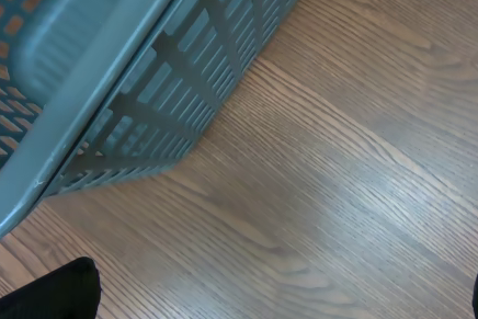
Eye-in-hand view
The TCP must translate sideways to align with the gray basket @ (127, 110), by 7.9 centimeters left.
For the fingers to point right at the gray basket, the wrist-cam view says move up.
